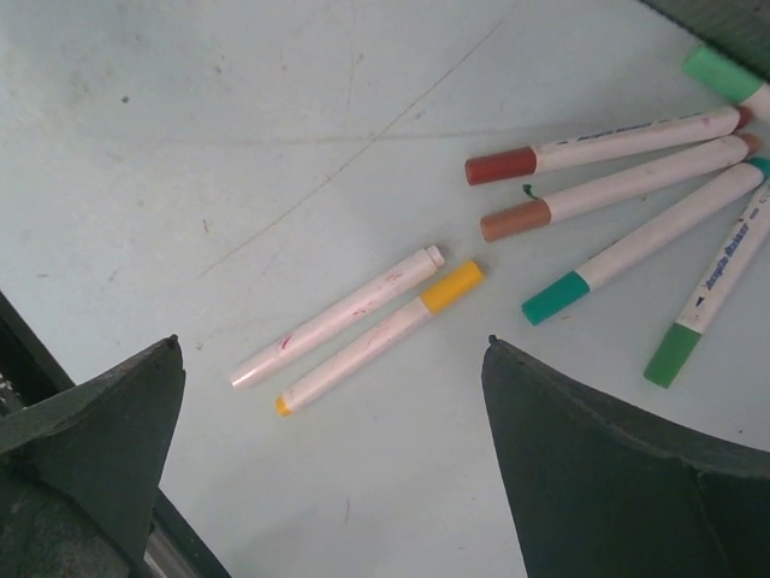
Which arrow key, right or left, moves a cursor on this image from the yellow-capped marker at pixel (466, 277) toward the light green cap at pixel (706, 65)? right
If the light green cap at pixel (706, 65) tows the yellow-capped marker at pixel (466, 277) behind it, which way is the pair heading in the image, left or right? right
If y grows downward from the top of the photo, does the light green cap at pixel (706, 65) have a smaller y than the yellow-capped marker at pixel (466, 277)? yes
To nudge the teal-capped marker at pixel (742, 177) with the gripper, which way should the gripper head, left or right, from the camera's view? right
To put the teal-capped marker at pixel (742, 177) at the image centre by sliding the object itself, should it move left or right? left
